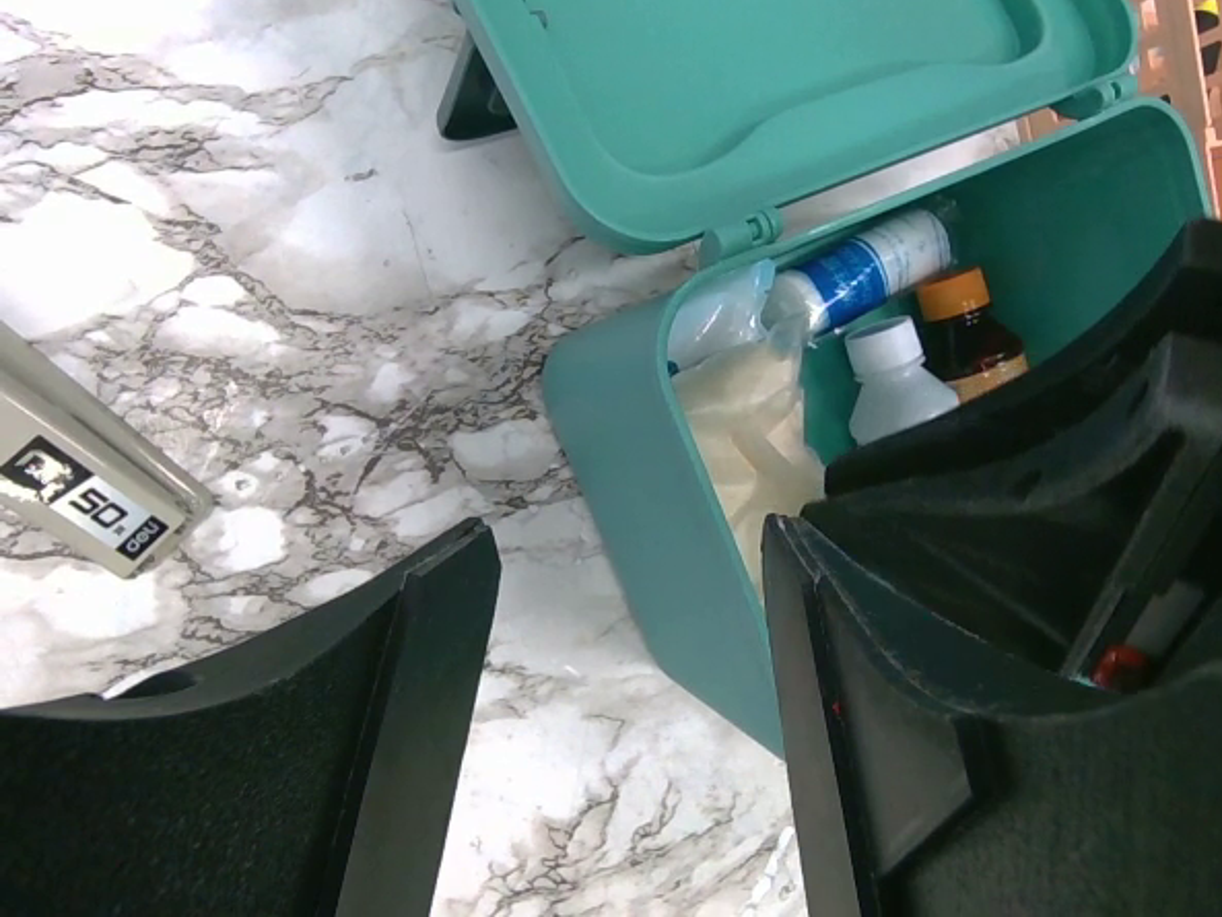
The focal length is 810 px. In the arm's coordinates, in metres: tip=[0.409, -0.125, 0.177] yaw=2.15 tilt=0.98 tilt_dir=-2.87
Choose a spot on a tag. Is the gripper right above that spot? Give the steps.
Tag: at (93, 503)
Spot straight below the gripper: (465, 500)
Error right in the picture ≈ -0.106 m
Error up in the picture ≈ 0.002 m
Picture right, in the arm's axes = (cos(yaw), sin(yaw)) = (cos(2.15), sin(2.15)) = (-0.547, 0.837)
Picture up, in the arm's axes = (-sin(yaw), cos(yaw)) = (-0.837, -0.547)
Move = error right × picture right + error up × picture up = -0.106 × (-0.547, 0.837) + 0.002 × (-0.837, -0.547) = (0.056, -0.090) m
Target = tip + move = (0.409, -0.125) + (0.056, -0.090) = (0.465, -0.215) m
Distance to move = √(0.056² + (-0.090)²) = 0.106 m
Lined up (within 0.02 m)? 0.106 ≥ 0.02, so no
